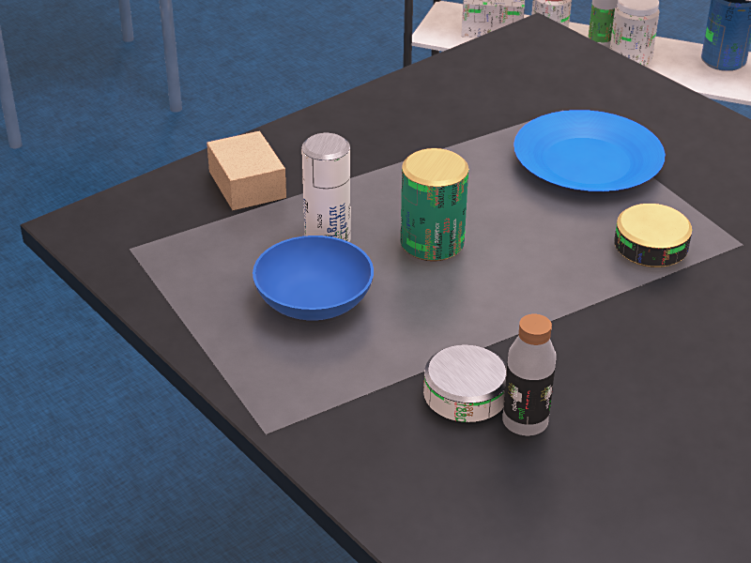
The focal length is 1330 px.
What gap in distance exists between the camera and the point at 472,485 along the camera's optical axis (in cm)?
125.2

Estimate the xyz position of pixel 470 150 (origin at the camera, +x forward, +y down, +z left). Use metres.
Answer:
(1.707, -0.168, -0.122)

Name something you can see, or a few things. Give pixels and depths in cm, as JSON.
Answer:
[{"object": "can", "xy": [652, 235], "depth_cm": 150.7}, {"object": "box", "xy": [246, 170], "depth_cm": 158.9}]

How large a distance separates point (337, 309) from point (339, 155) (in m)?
0.17

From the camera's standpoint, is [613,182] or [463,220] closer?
[463,220]

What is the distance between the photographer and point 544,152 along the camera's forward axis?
1.70 m

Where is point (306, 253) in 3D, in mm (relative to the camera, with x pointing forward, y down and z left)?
(1496, -31, 77)

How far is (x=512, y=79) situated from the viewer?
1853mm

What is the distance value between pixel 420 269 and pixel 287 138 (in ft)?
1.06

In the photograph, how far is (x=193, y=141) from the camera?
304.0cm

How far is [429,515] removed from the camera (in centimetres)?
122.3

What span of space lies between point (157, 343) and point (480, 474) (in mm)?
378

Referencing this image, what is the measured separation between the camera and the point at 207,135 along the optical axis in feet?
10.04

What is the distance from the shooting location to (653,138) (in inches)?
66.71

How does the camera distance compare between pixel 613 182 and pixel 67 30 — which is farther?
pixel 67 30

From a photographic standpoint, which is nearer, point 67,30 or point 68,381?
point 68,381

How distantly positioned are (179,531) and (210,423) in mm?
247

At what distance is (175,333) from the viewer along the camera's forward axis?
4.664 ft
